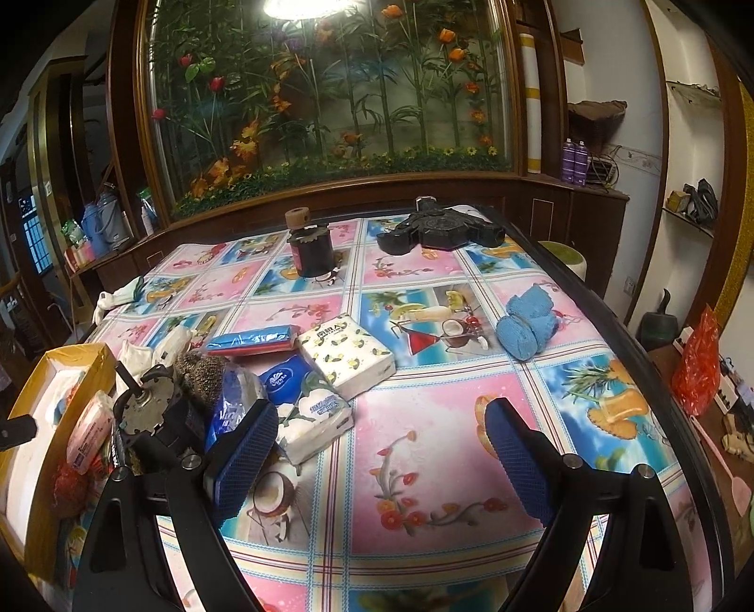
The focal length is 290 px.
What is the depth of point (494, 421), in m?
0.099
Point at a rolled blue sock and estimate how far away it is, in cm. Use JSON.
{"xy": [528, 325], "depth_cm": 20.4}
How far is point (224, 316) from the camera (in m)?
0.320
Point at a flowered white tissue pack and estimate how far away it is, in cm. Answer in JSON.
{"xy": [311, 419], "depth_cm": 16.8}
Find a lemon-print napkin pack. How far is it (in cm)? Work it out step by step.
Position in the image: (349, 353)
Edge pixels: (321, 375), (370, 334)
Size in the image = √((370 − 321)² + (375 − 334)²) = 64 px
Actual size ≈ 5.0 cm
Distance = focal length × actual size ÷ size in the image = 290 × 5.0 ÷ 64 = 22.7 cm
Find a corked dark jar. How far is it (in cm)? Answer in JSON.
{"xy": [309, 250], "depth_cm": 35.5}
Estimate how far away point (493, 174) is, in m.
1.073
